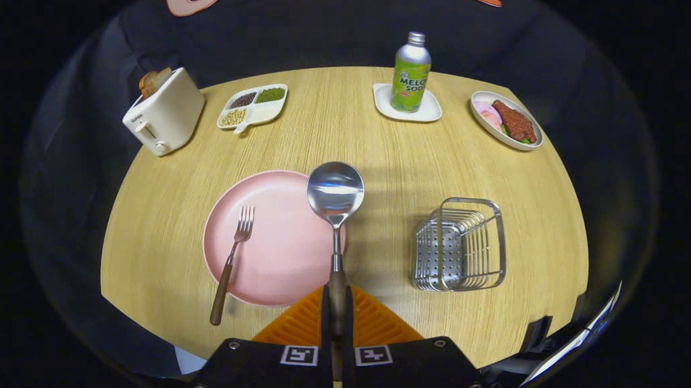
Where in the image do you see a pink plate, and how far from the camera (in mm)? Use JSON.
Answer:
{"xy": [279, 245], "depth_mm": 282}

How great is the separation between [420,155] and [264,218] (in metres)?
0.278

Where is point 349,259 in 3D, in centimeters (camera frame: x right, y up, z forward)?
(0.6, -9.7, 27.4)

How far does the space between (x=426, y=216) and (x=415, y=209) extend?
19 millimetres

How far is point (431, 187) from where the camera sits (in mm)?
320

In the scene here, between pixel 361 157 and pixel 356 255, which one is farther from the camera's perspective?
pixel 361 157

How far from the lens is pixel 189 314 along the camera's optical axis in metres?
0.227

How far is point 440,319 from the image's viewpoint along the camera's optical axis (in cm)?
21.9

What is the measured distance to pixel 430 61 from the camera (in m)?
0.281

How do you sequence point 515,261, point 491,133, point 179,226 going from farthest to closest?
1. point 491,133
2. point 179,226
3. point 515,261

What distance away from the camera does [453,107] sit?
0.415 m

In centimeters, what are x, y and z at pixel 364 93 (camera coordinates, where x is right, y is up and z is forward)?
(4.6, 26.7, 45.8)

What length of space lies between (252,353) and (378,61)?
769 mm

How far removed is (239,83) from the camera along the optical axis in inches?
21.50

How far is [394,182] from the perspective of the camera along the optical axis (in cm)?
32.9

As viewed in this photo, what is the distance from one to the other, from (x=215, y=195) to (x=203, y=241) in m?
0.112

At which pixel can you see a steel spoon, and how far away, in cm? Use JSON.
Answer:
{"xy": [336, 192], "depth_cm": 17.3}

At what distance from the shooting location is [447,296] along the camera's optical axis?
0.234m

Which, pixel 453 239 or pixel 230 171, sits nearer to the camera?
pixel 453 239

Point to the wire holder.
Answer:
(459, 245)

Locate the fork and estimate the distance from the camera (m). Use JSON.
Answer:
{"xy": [224, 282], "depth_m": 0.221}
